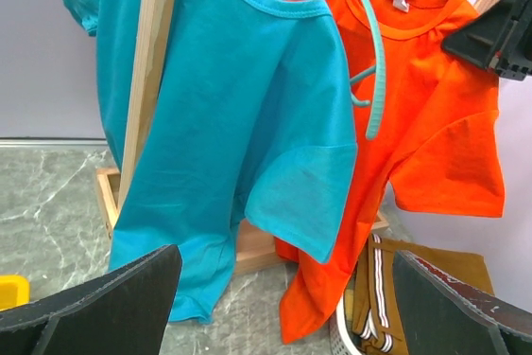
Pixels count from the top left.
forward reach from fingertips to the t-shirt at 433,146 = 26.0 cm
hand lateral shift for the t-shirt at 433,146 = right by 15.9 cm
